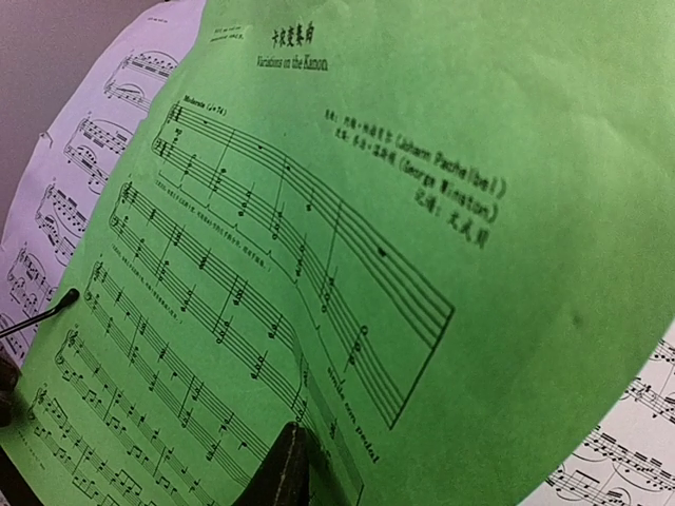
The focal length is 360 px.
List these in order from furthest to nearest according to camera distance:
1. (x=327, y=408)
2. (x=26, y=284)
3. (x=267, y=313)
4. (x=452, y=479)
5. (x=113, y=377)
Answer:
1. (x=26, y=284)
2. (x=113, y=377)
3. (x=267, y=313)
4. (x=327, y=408)
5. (x=452, y=479)

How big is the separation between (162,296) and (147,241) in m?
0.027

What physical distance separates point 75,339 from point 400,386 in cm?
17.1

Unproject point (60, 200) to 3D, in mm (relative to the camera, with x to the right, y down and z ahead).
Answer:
(-164, -29, 166)

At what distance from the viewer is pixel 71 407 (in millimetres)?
140

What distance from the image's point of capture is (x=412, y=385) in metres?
0.065

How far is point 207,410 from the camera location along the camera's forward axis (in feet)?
0.400

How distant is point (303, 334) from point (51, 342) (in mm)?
158

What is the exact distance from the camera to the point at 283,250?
114 mm

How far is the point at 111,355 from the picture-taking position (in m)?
0.142

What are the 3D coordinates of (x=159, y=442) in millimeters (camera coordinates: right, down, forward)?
(-79, 84, 129)

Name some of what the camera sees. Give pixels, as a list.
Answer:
- curled page (370, 211)

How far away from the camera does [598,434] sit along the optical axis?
10.1 centimetres

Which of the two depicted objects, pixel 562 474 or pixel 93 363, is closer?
pixel 562 474

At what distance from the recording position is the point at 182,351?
0.424 ft

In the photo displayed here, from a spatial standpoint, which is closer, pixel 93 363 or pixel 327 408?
pixel 327 408

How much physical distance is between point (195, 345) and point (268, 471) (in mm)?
74

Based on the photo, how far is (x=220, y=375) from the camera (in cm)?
12.2
